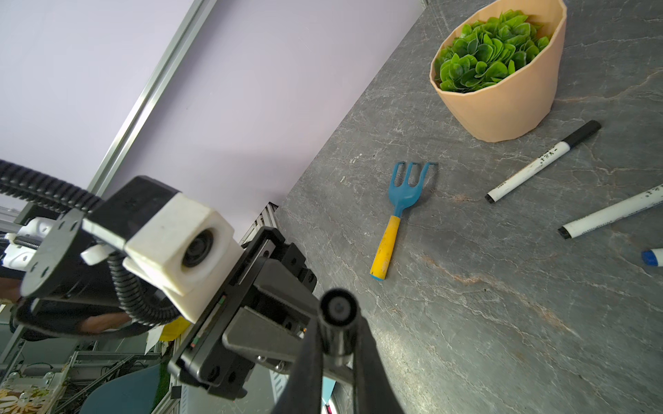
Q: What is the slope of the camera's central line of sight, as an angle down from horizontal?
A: 39°.
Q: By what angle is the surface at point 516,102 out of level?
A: 82°.
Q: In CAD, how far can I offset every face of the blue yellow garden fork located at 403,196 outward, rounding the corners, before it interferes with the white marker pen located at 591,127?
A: 9 cm.
